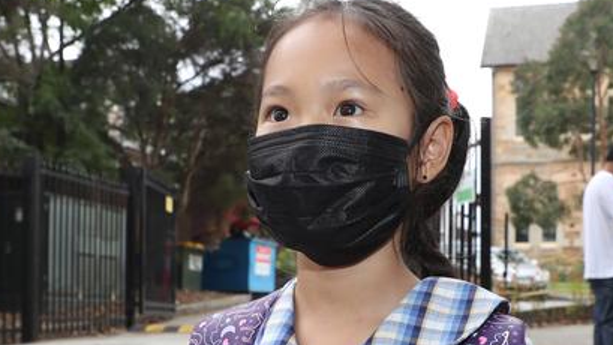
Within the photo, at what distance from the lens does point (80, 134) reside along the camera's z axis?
19.2 meters

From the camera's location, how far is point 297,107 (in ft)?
4.70

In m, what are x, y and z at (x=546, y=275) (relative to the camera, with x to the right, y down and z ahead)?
(10.14, 4.34, 38.29)

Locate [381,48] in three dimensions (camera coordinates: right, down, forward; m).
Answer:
(0.12, -0.19, 1.45)

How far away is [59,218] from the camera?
11914mm

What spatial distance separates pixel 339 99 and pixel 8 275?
12629 mm

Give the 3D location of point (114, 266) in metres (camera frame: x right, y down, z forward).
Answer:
(-2.75, 1.35, 13.48)

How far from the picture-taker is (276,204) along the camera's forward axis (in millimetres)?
1418

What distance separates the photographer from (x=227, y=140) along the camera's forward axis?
2481 centimetres

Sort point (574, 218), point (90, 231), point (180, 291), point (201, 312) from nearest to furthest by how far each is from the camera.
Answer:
1. point (90, 231)
2. point (201, 312)
3. point (180, 291)
4. point (574, 218)

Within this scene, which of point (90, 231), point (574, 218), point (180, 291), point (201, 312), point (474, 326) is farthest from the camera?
point (574, 218)

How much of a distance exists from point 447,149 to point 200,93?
73.7 feet

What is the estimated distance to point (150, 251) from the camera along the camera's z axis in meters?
14.5

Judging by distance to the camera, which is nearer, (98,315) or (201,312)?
(98,315)

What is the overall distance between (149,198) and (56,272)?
2.76 meters

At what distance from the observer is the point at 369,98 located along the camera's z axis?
1421mm

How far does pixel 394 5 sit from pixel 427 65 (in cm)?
13

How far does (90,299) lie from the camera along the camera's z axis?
42.1ft

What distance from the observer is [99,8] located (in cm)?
2324

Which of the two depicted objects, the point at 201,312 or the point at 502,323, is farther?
the point at 201,312

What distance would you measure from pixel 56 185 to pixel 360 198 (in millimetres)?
10911

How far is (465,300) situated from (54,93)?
18950 mm
